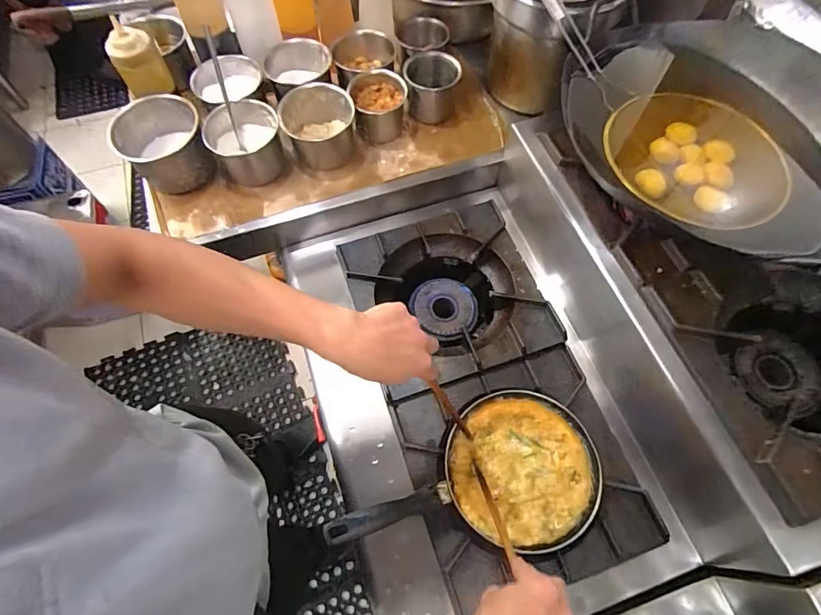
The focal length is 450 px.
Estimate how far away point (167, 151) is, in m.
0.688
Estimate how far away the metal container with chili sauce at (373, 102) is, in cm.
79.0
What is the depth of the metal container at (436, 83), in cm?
81.2
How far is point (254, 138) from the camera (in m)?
0.707
